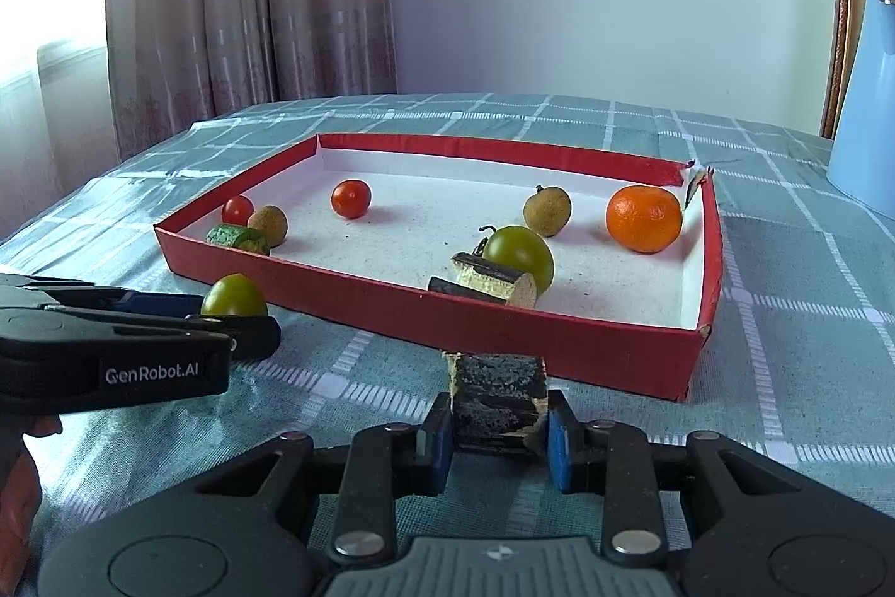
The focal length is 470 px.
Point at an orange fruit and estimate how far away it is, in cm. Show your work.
Position in the image: (642, 214)
Edge pixels: (643, 185), (643, 253)
Apparent span = 253 - 185 = 68 px
Physical span ~ 4.0 cm
Distance from the camera = focal length * physical span / apparent span = 470 * 4.0 / 68 = 27.6 cm
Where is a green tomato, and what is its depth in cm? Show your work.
Position in the image: (512, 246)
Edge pixels: (493, 233), (553, 275)
Apparent span = sqrt((553 - 493)**2 + (275 - 233)**2) = 73 px
Physical span ~ 3.4 cm
Distance from the camera = focal length * physical span / apparent span = 470 * 3.4 / 73 = 21.9 cm
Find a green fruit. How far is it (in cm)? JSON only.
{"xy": [236, 294], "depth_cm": 19.0}
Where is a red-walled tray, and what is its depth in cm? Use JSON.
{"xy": [628, 343], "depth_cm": 16.3}
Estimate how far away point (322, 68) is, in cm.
118.7
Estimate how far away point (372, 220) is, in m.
0.303
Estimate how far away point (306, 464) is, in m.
0.081
